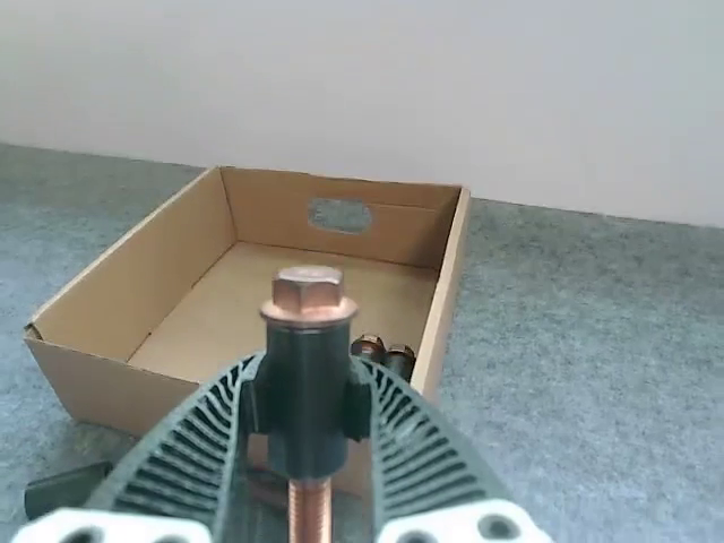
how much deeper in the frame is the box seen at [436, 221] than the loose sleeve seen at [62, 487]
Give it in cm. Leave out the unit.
10.6
